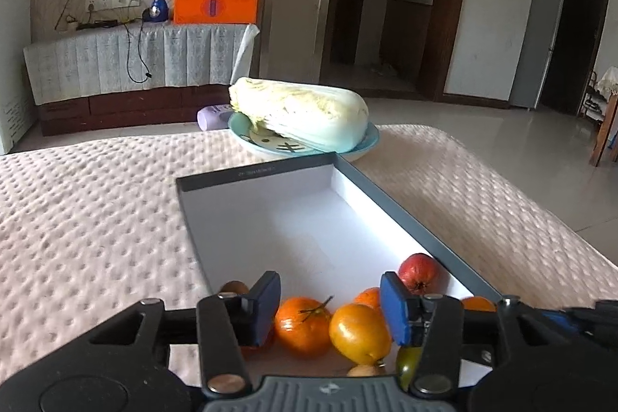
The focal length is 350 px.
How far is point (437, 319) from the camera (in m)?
0.088
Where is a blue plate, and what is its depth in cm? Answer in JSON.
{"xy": [365, 146], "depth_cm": 46.0}
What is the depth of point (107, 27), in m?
1.410
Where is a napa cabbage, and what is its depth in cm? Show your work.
Position in the image: (299, 113)
Endpoints: (294, 140), (302, 83)
Size in the image = √((302 - 294)² + (140 - 83)²) = 58 px
Real size ≈ 7.7 cm
Distance = focal length · real size / size in the image = 350 · 7.7 / 58 = 46.5 cm
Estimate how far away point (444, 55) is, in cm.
242.9
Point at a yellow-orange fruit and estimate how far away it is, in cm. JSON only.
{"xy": [360, 333], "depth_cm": 18.3}
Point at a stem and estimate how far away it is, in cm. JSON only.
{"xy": [317, 309], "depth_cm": 20.5}
